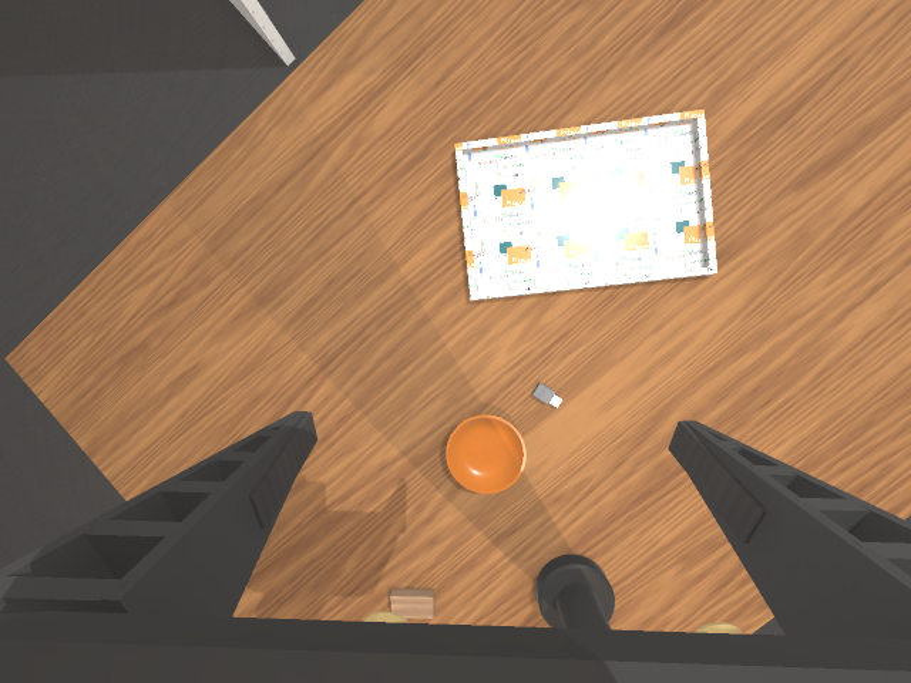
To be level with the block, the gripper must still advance 0.15 m.
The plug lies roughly 0.32 m from the fingertips.
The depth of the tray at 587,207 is 0.39 m.
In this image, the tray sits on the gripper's right.
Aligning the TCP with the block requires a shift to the left.
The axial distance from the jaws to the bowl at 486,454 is 0.23 m.
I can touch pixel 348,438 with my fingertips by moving 0.15 m left, 0.23 m down and 0.25 m forward.
